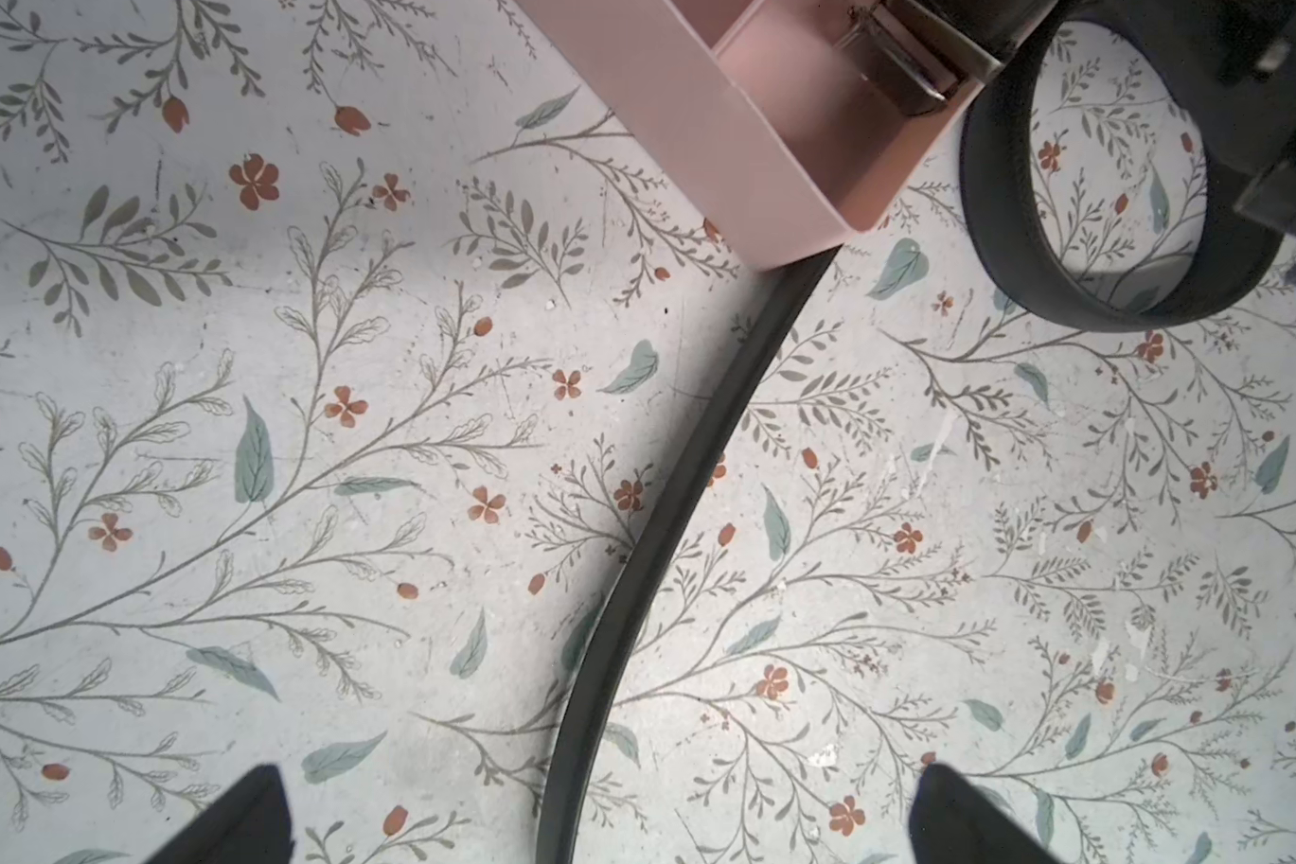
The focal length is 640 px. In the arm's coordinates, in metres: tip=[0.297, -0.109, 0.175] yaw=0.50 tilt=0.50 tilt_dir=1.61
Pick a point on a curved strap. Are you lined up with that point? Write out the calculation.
Curved strap: at (638, 584)
Where the gripper would land: (501, 564)
Error right in the image ≈ 0.051 m
Error up in the image ≈ -0.006 m
Image right, in the arm's axes = (cos(yaw), sin(yaw)) = (cos(0.50), sin(0.50)) = (0.878, 0.479)
Image up, in the arm's axes = (-sin(yaw), cos(yaw)) = (-0.479, 0.878)
Move = error right · image right + error up · image up = 0.051 · (0.878, 0.479) + (-0.006) · (-0.479, 0.878) = (0.048, 0.019) m
Goal = tip + move = (0.297, -0.109) + (0.048, 0.019) = (0.345, -0.090) m
Distance to move = √(0.048² + 0.019²) = 0.052 m
Lined up (within 0.02 m)? 0.052 ≥ 0.02, so no
